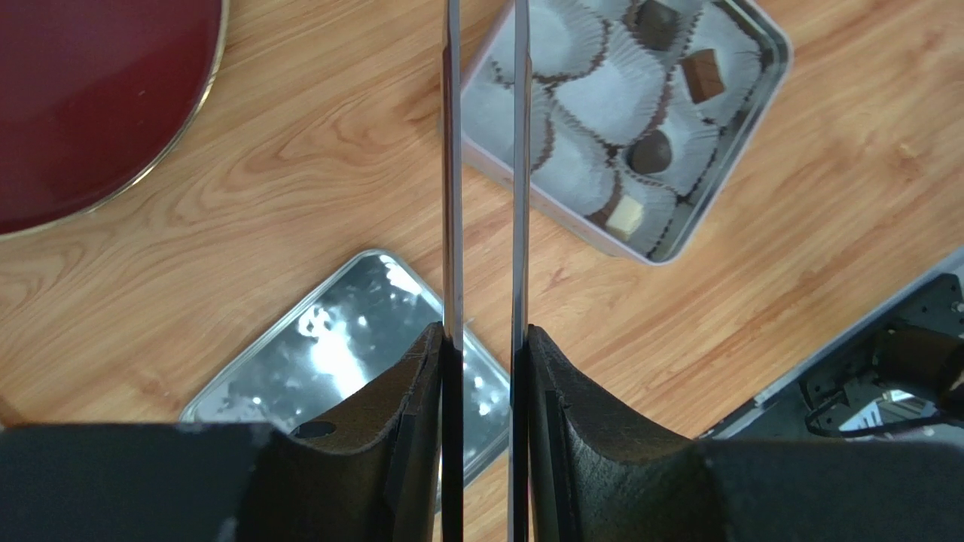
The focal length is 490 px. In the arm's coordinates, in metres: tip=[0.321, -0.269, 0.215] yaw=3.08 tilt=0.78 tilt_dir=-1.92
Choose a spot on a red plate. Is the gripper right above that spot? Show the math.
Red plate: at (108, 61)
Spot straight below the gripper: (411, 264)
Gap right in the picture: about -0.171 m
Gap up in the picture: about 0.121 m
Picture right, in the arm's axes = (cos(yaw), sin(yaw)) = (cos(3.08), sin(3.08)) = (-0.998, 0.062)
Picture up, in the arm's axes = (-sin(yaw), cos(yaw)) = (-0.062, -0.998)
Move = gap right * picture right + gap up * picture up = -0.171 * (-0.998, 0.062) + 0.121 * (-0.062, -0.998) = (0.163, -0.131) m
Target = tip + move = (0.321, -0.269) + (0.163, -0.131) = (0.484, -0.400) m
Length of the move = sqrt(0.163^2 + (-0.131)^2) = 0.209 m
Lined up (within 0.02 m)? 0.209 >= 0.02, so no
